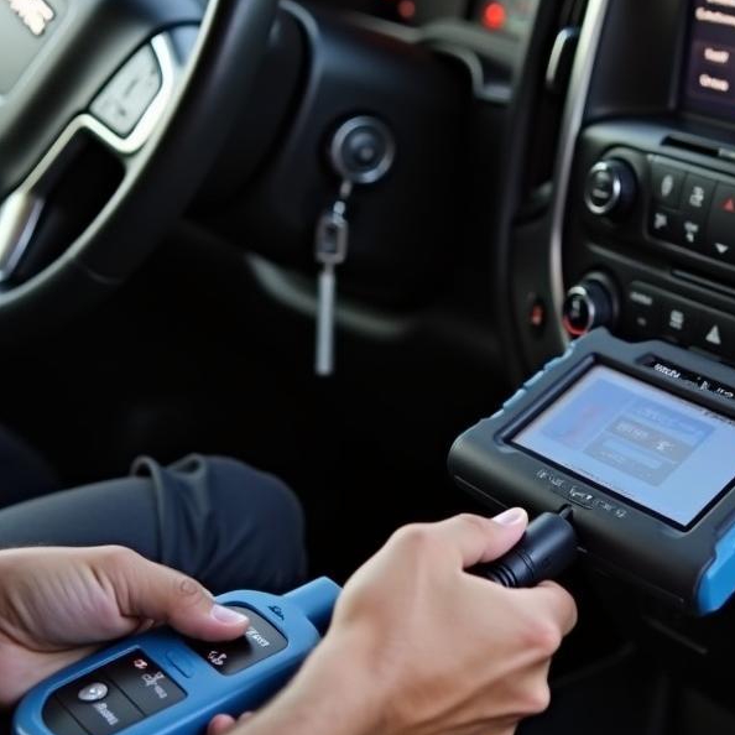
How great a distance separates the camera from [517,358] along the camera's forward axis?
147 cm

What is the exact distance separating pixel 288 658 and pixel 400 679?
4.4 inches

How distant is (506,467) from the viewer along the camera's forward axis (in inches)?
43.0

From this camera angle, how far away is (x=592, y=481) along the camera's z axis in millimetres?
1068

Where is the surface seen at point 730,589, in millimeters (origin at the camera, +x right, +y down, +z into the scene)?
(205, 126, 982)

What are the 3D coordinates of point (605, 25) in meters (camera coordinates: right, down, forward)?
(0.18, -0.26, 1.34)

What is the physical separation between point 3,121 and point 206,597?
64 cm

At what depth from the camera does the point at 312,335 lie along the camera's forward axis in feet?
6.06

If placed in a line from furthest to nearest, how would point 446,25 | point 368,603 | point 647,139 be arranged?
point 446,25 → point 647,139 → point 368,603

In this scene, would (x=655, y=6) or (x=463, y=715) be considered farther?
(x=655, y=6)

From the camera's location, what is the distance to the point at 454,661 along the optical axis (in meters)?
0.89

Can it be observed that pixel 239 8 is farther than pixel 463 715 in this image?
Yes

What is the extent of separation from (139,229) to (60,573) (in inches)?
15.9

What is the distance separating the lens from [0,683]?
3.31 ft

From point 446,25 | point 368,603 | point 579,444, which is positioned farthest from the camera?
point 446,25

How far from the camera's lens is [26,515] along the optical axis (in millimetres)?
1242

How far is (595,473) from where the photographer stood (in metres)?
1.08

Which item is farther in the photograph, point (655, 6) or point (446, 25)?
point (446, 25)

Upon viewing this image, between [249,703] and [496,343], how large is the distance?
0.76 m

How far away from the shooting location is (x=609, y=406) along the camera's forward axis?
3.75 ft

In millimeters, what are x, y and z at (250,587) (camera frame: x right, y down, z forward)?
(-88, 167, 1339)

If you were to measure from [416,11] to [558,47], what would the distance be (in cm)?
55

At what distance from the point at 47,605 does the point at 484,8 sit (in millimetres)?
985
